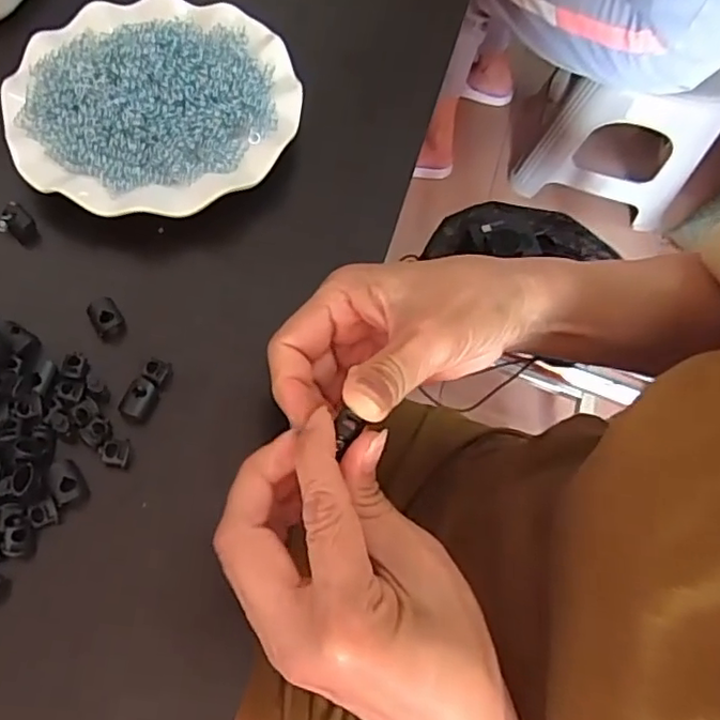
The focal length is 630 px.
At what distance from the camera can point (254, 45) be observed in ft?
1.300

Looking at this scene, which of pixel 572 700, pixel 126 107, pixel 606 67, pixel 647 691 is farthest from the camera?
pixel 606 67

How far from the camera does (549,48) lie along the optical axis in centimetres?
105.6

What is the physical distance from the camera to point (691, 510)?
0.246 metres

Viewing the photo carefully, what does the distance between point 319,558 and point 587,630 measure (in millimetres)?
110

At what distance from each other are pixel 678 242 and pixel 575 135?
11.89 inches

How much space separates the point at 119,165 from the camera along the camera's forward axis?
347 mm

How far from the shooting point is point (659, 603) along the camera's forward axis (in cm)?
24.0

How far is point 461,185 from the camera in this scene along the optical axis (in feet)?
4.342

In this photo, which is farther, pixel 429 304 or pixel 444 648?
pixel 429 304

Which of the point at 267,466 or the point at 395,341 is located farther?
the point at 395,341

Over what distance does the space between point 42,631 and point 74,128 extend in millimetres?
274

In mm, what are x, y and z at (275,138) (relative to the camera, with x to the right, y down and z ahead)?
(-55, -139, 375)

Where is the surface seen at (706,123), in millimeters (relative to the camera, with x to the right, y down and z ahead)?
(556, -402, 1127)

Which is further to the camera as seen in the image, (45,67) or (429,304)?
(45,67)

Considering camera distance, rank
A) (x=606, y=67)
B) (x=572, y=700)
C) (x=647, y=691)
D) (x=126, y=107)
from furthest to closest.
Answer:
(x=606, y=67) → (x=126, y=107) → (x=572, y=700) → (x=647, y=691)

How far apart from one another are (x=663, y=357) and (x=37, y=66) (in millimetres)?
417

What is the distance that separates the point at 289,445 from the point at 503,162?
1236 millimetres

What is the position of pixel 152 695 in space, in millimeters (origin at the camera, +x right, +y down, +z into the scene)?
(-97, 149, 286)

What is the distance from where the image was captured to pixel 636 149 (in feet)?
3.862

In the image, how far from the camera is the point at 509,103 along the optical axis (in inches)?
54.25

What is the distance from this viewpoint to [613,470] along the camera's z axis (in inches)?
11.29

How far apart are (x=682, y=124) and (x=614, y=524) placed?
1.068 meters
